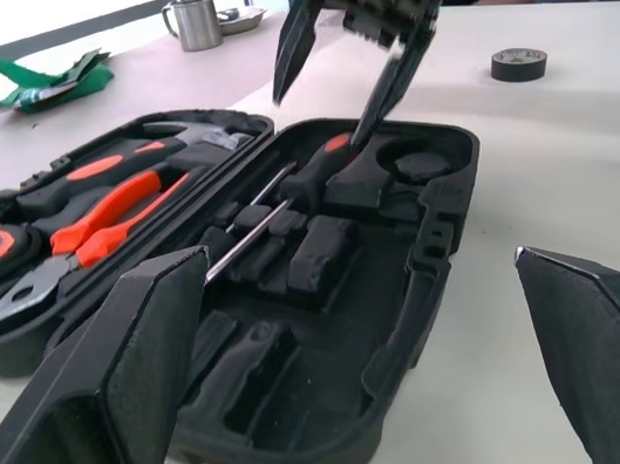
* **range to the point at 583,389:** 7 centimetres
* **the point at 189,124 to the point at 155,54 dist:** 44 centimetres
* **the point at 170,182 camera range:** 31 centimetres
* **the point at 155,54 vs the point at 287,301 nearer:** The point at 287,301
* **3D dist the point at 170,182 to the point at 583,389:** 28 centimetres
